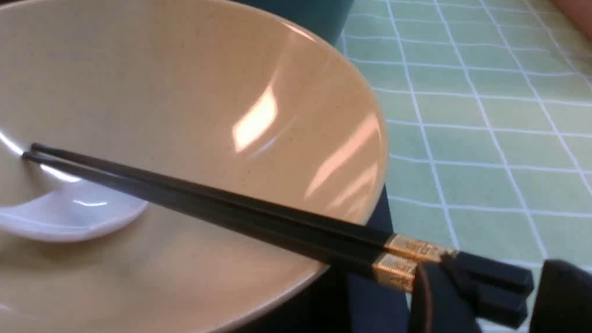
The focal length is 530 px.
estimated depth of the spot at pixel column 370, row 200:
19 cm.
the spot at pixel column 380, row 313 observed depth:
23 cm.
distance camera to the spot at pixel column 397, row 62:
43 cm.
